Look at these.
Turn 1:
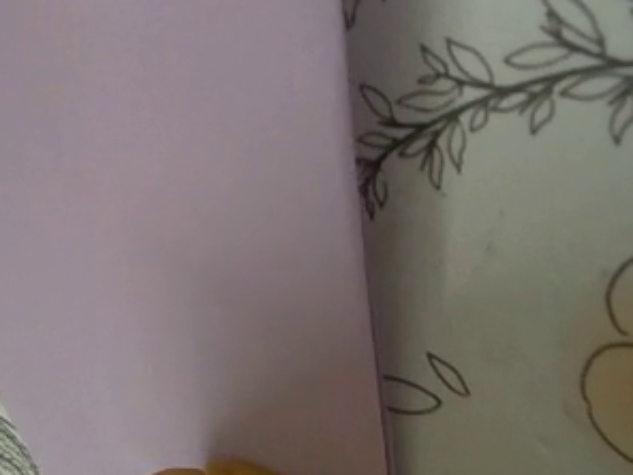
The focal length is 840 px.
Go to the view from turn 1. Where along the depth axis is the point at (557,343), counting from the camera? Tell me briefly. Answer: 7 cm or so.
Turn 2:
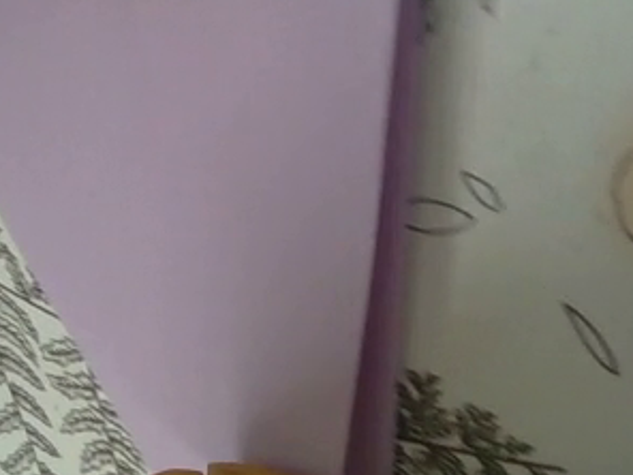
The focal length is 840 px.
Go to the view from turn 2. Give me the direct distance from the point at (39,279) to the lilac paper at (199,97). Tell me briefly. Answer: Around 4 cm, point to point.
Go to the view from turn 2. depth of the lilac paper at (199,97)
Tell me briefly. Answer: 9 cm or so.
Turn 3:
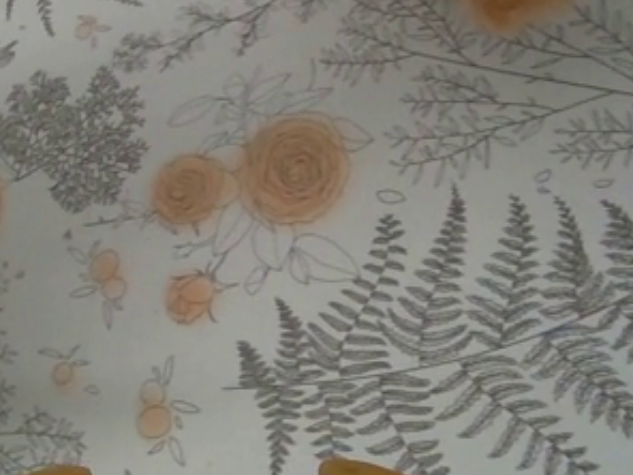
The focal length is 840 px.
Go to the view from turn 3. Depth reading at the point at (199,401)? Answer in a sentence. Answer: The depth is 28 cm.
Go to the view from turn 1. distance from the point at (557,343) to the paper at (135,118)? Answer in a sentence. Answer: They're about 5 cm apart.
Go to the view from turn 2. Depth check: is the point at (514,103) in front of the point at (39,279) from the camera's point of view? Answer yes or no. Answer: yes
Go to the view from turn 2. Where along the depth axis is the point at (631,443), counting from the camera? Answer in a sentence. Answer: That's 8 cm.
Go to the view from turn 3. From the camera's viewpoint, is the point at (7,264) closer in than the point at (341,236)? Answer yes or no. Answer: no
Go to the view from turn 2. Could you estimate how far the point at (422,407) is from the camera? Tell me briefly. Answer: Approximately 9 cm.
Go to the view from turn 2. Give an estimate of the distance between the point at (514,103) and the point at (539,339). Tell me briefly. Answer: Roughly 2 cm.
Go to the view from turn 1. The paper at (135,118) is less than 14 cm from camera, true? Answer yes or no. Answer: yes
